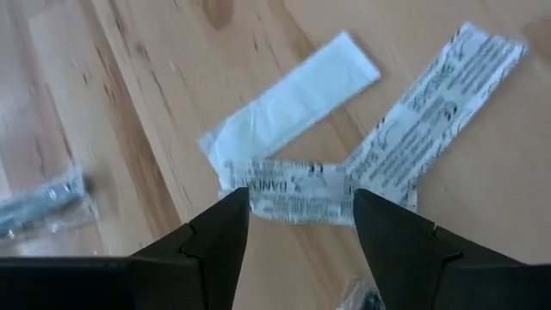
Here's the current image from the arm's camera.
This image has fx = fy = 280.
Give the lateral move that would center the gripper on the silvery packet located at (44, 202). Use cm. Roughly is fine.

Left 13 cm.

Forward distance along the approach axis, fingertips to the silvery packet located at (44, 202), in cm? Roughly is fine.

Roughly 3 cm.

